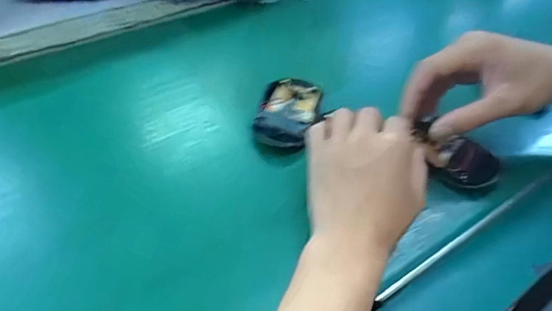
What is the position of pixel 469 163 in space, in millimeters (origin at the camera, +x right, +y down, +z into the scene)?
(173, 7, 343)

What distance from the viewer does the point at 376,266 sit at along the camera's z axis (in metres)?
0.239

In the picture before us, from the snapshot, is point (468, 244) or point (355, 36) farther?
point (355, 36)

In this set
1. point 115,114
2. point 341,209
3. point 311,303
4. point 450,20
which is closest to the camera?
point 311,303

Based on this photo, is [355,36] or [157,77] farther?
[355,36]

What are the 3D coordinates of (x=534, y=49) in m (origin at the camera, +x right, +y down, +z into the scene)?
(0.208, -0.085, 0.310)

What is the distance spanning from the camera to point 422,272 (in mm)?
291

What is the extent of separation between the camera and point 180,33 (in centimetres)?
53.8

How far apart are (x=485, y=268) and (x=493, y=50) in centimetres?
17.1

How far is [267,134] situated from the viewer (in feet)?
1.171

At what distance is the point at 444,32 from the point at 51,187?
3.056 ft

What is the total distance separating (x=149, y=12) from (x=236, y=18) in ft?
0.378

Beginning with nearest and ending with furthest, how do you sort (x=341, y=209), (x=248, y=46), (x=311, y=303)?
(x=311, y=303) < (x=341, y=209) < (x=248, y=46)

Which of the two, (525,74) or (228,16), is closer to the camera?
(525,74)

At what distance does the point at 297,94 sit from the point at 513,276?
24.9cm

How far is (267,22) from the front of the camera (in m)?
0.573

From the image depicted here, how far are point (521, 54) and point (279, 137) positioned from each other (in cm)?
20.7

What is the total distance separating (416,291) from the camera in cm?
28.2

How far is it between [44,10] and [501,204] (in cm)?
56.3

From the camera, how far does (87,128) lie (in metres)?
0.520

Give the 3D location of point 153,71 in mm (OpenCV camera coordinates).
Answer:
(-169, -116, 542)

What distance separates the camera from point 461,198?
13.05 inches

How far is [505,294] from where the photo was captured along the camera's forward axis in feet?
0.952
